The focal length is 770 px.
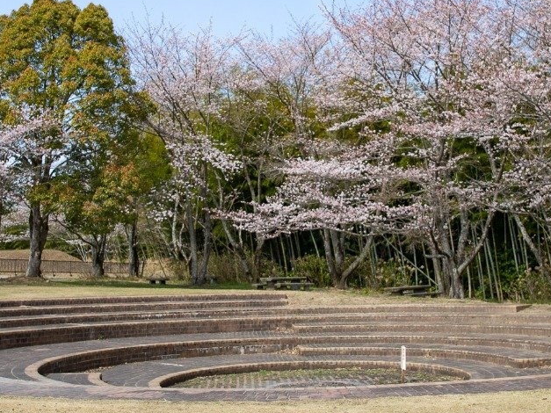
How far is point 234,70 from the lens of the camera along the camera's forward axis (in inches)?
1028

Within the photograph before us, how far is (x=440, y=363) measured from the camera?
11.4m

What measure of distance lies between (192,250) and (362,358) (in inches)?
558

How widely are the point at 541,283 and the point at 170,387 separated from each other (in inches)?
521

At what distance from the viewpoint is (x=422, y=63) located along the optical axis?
19.4m

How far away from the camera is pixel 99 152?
25633 millimetres

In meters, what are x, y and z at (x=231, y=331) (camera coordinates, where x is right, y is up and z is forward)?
(-0.80, -2.33, 14.85)

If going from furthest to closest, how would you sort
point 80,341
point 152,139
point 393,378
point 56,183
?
point 152,139 → point 56,183 → point 80,341 → point 393,378

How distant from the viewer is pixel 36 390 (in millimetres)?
7570

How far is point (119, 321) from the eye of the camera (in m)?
15.1

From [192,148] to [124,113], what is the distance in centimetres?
303

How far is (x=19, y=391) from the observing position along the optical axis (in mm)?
7521

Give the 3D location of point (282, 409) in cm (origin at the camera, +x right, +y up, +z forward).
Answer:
(7, -158, 621)

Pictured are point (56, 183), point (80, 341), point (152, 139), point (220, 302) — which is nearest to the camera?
point (80, 341)

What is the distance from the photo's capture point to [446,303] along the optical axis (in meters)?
16.4

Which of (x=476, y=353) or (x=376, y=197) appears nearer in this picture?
(x=476, y=353)

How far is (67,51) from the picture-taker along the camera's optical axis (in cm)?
2573

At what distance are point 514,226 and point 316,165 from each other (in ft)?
19.8

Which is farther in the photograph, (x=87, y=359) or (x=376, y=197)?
(x=376, y=197)

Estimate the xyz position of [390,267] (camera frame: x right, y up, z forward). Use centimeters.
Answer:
(367, -192, 2449)

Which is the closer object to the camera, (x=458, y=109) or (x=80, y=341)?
(x=80, y=341)

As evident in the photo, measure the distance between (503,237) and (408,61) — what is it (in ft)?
21.4

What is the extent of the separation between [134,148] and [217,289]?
6.51 meters
